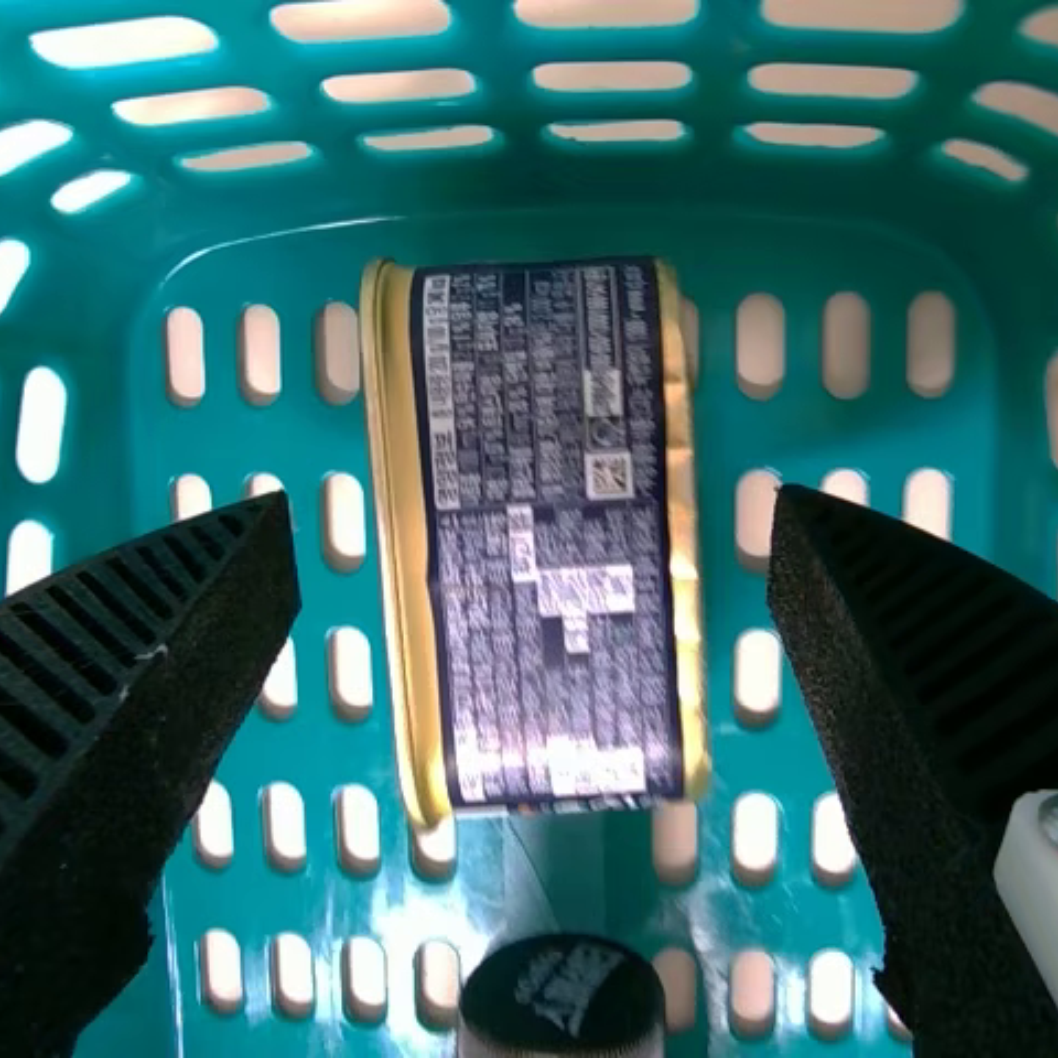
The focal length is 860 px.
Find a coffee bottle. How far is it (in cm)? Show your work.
Pixel: (560, 1003)
Endpoints: (461, 995), (662, 995)
Size in pixels = 662 - 461 = 201 px
Actual size ≈ 4.3 cm
Depth = focal length · actual size / size in pixels = 860 · 4.3 / 201 = 18.4 cm
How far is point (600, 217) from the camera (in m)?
0.178
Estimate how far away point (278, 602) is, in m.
0.131
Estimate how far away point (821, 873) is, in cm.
19.2
